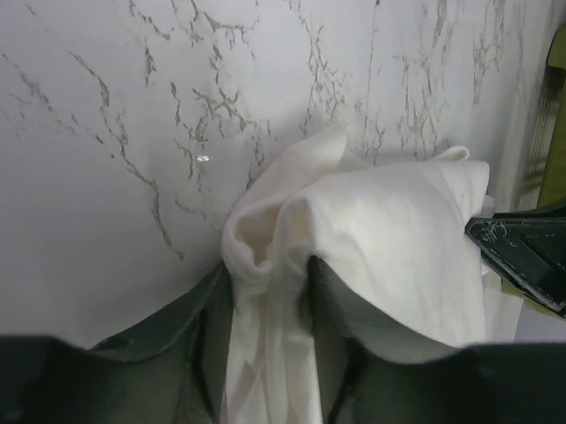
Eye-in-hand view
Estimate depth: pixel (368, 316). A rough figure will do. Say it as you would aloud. eighty-nine millimetres
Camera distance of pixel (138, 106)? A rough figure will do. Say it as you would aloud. one hundred fourteen millimetres
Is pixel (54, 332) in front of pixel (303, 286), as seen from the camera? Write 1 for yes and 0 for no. 1
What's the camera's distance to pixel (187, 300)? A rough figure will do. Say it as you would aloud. ninety-nine millimetres
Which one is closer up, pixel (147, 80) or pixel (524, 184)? pixel (147, 80)
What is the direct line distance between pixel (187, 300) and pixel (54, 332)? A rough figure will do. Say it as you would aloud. forty-four millimetres
